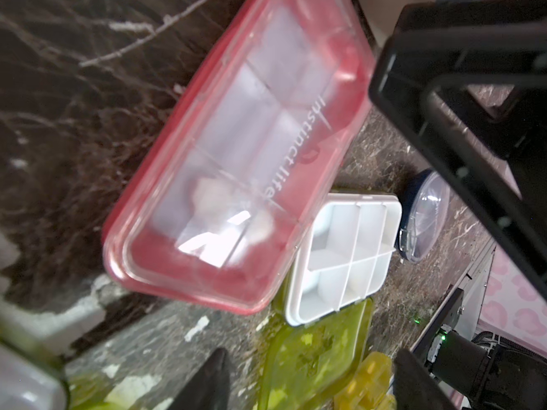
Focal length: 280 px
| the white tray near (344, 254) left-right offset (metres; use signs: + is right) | 0.018 |
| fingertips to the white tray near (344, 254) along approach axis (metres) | 0.063 |
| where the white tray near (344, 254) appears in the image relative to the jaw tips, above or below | above |
